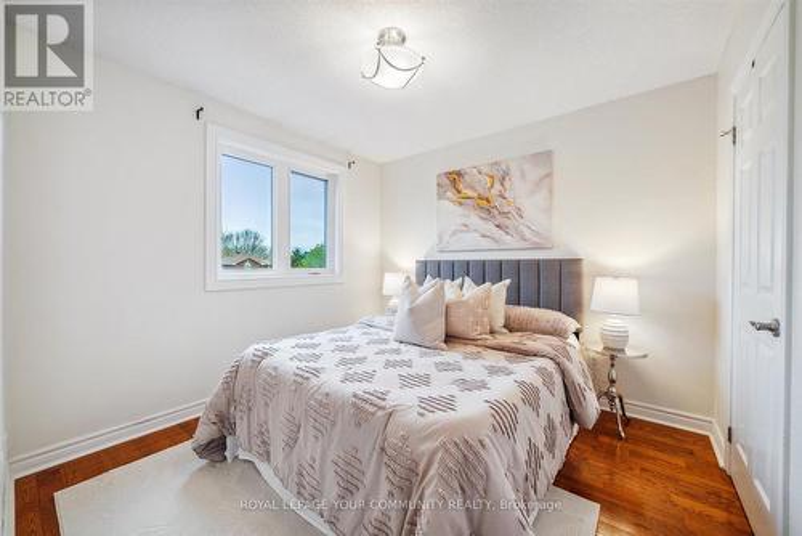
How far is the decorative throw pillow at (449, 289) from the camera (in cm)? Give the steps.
Endpoints: (420, 287), (462, 289)
Real size: about 31.6 cm
Size in pixels = sqrt((462 - 420)^2 + (289 - 287)^2) = 42 px
Focal length: about 330 px
Depth = focal length * real size / size in pixels = 330 * 31.6 / 42 = 248.3 cm
